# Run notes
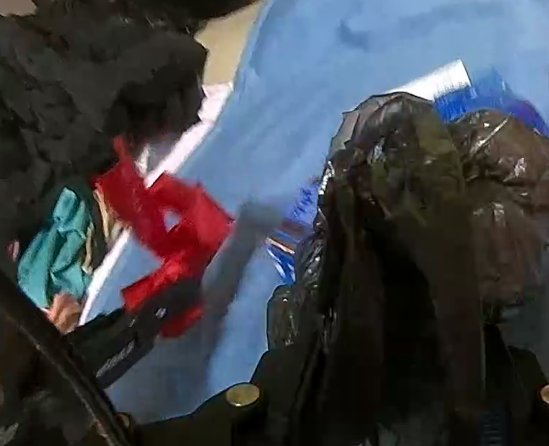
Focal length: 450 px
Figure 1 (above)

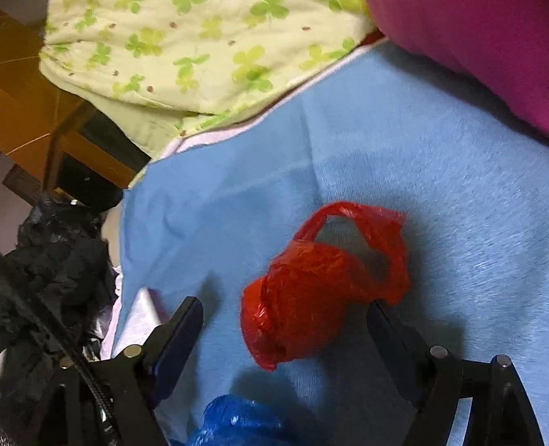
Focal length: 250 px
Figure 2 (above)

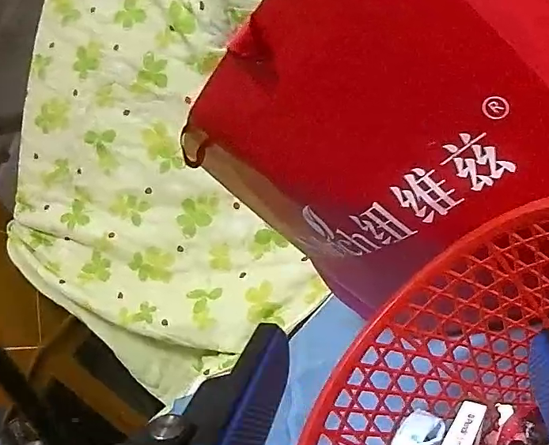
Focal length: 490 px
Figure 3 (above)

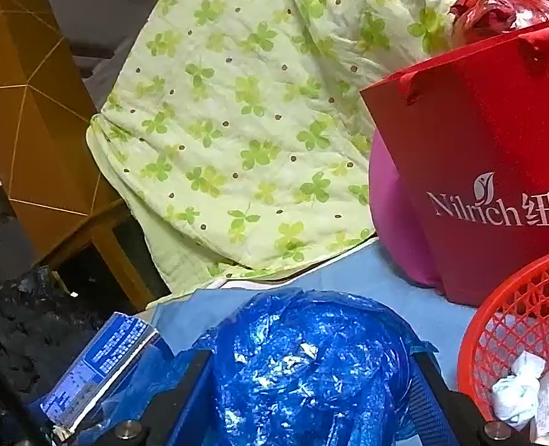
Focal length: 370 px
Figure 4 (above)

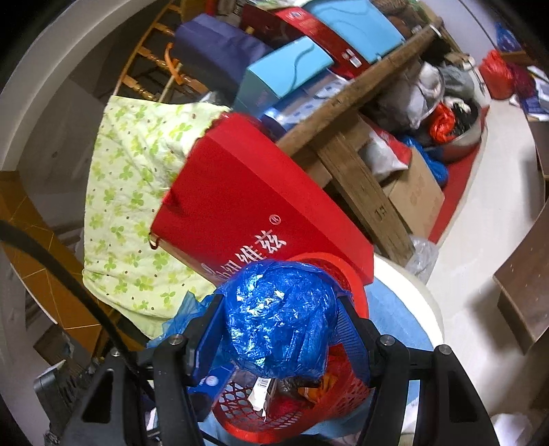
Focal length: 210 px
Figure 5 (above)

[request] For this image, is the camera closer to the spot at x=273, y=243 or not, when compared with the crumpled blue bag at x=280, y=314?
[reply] no
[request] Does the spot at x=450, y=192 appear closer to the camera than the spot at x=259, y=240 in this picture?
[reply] no
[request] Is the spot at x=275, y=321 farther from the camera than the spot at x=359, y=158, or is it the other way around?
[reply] the spot at x=359, y=158
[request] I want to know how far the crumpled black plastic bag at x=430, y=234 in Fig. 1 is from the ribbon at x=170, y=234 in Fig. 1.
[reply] 21.1 cm
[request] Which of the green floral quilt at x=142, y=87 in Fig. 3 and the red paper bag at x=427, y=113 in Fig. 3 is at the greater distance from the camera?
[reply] the green floral quilt
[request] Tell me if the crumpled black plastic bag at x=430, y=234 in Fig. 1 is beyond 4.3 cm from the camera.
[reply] yes
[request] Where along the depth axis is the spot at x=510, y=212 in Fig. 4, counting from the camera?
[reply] 30.5 cm
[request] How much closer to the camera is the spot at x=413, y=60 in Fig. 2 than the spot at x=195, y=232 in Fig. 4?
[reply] 94.4 cm
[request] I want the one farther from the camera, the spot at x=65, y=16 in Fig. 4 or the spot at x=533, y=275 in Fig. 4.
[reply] the spot at x=65, y=16 in Fig. 4
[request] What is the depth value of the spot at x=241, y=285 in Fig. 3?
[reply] 120.3 cm
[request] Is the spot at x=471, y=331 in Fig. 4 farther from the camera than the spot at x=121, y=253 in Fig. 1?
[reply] no
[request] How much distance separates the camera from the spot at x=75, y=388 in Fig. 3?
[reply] 131.7 cm
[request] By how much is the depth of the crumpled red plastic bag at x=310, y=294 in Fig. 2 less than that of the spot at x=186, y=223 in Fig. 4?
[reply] 107.4 cm
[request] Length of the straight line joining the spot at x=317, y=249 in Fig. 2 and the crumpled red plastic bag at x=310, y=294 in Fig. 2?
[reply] 2.4 cm
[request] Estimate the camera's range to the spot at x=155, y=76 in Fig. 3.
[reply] 124.2 cm
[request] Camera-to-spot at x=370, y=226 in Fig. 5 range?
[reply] 53.5 cm
